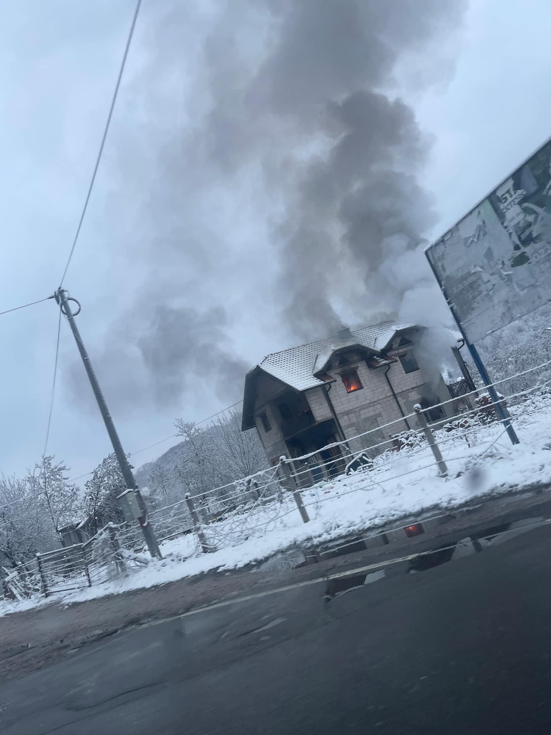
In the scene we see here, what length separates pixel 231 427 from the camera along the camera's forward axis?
2210 inches

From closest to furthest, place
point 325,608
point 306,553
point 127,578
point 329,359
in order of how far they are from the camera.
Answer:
point 325,608, point 306,553, point 127,578, point 329,359

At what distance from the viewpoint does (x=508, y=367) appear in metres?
50.0

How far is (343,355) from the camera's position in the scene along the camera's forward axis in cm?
3164

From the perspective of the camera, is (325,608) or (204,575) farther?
(204,575)

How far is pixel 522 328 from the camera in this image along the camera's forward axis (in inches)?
1814

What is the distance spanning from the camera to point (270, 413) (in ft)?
110

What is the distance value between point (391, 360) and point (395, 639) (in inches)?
1101

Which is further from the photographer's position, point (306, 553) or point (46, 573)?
point (46, 573)

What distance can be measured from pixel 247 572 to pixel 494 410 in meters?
8.12

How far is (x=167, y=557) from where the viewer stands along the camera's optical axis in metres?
14.0

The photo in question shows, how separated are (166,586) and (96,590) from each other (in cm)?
418

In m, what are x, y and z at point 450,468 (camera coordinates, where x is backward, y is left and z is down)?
(-9.91, -3.06, 1.77)

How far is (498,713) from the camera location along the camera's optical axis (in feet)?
8.57

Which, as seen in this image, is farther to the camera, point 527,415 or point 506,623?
point 527,415

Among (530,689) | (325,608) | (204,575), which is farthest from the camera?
(204,575)

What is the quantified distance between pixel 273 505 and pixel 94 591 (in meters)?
5.52

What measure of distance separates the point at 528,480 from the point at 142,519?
9785 mm

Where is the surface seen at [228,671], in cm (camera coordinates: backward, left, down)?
(-451, 37, 242)

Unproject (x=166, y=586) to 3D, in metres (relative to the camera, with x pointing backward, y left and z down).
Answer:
(-11.04, 2.12, 4.27)

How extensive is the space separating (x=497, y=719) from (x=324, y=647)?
1.87m

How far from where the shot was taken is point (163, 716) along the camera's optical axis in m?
4.03

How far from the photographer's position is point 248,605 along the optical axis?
6770mm
